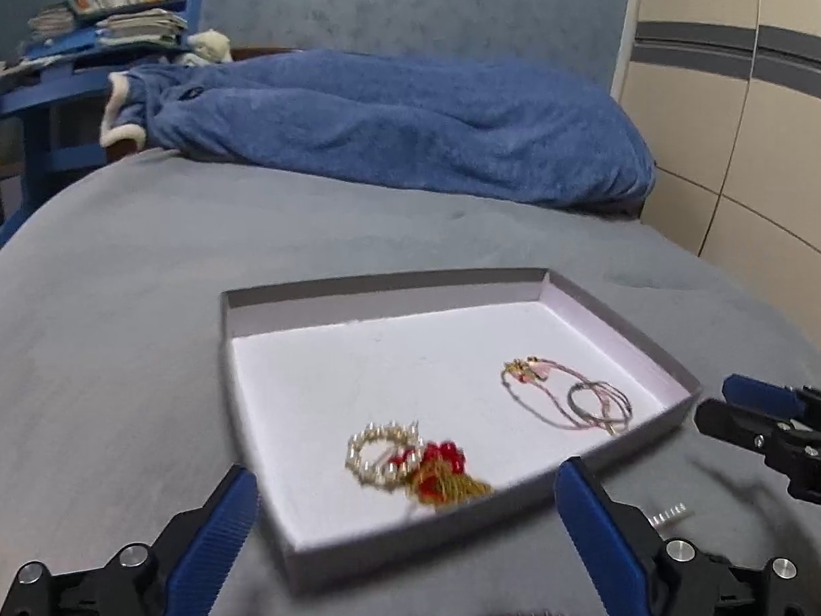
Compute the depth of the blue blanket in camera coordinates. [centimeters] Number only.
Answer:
92.2
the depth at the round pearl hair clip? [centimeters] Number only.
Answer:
19.7
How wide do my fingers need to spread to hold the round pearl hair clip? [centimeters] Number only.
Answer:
3.8
